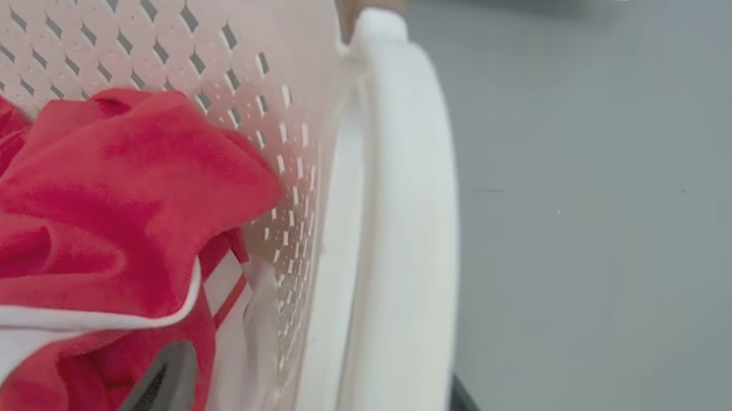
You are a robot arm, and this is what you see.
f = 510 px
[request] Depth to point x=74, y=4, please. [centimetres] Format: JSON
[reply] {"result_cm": 17.2}
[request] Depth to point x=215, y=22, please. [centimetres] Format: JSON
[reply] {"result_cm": 16.0}
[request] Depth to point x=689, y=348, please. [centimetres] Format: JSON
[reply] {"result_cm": 25.8}
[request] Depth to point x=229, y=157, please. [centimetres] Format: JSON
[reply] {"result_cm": 15.0}
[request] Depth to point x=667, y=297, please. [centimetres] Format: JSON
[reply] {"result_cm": 26.8}
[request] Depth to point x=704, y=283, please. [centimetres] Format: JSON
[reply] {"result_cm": 27.5}
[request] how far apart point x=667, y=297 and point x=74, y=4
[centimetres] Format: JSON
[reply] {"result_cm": 28.6}
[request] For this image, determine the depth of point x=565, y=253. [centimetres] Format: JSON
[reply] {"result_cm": 27.2}
